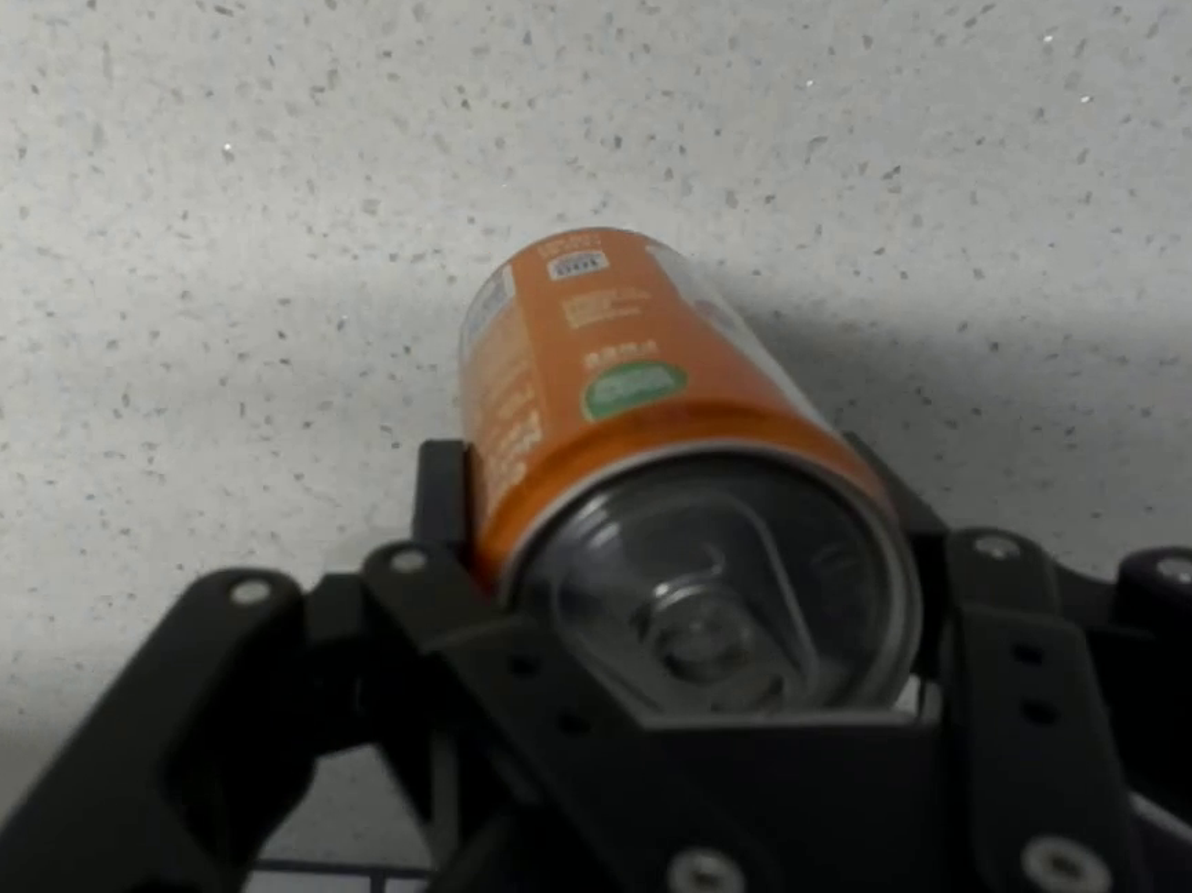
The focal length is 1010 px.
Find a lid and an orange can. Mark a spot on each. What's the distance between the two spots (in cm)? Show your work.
Lid: pixel (718, 580), depth ≈ 12.9 cm
Orange can: pixel (688, 529), depth ≈ 12.8 cm
Difference in the image plane ≈ 0.8 cm
Depth difference = 12.9 − 12.8 = 0.1 cm
Distance = √(difference in the image plane² + depth difference²) = √(0.8² + 0.1²) = 0.8 cm
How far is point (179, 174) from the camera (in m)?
0.24
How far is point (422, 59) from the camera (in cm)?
22.7
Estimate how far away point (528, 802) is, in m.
0.08
